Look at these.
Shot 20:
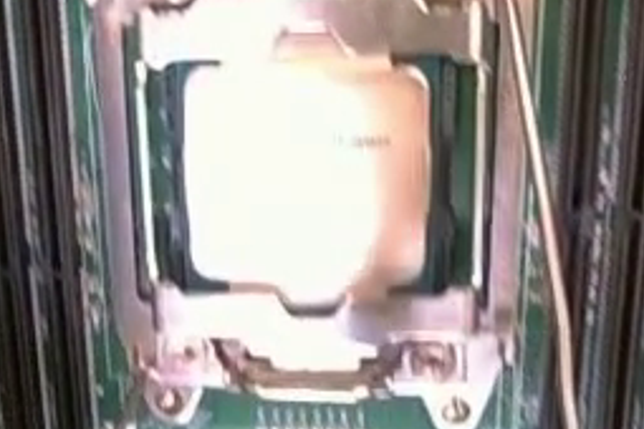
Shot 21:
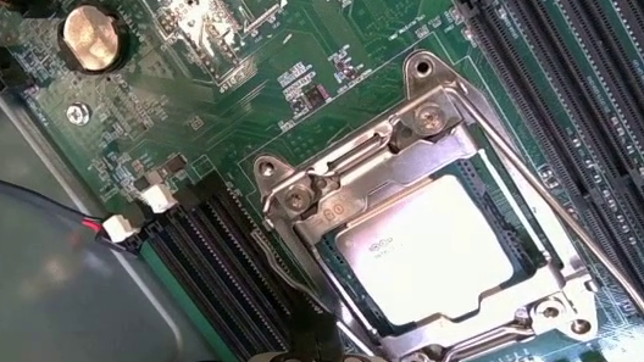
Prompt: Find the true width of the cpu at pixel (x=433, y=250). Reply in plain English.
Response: From the image, the width of the cpu at pixel (x=433, y=250) is estimated at 4.2 cm.

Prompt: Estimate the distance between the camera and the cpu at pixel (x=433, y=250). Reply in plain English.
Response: The cpu at pixel (x=433, y=250) lies at roughly 14.5 cm from the camera.

